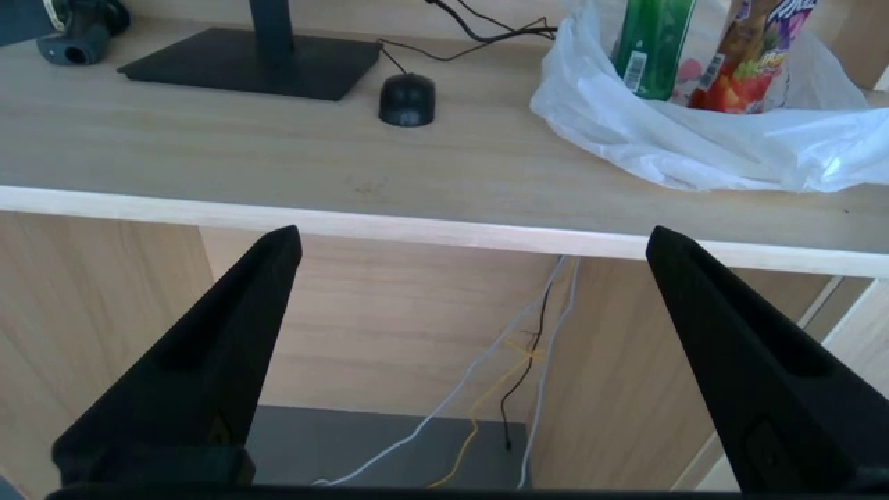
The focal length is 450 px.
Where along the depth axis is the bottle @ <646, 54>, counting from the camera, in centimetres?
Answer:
The distance from the camera to the bottle @ <646, 54> is 41.0 centimetres.
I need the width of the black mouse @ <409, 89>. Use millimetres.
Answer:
The breadth of the black mouse @ <409, 89> is about 47 millimetres.
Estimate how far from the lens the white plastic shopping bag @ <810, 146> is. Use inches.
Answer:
Relative to the camera, the white plastic shopping bag @ <810, 146> sits at a depth of 10.0 inches.
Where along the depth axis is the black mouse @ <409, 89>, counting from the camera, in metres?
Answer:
In this image, the depth of the black mouse @ <409, 89> is roughly 0.392 metres.
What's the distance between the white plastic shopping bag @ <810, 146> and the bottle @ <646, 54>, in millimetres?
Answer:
In the real scene, the white plastic shopping bag @ <810, 146> and the bottle @ <646, 54> are separated by 201 millimetres, point to point.
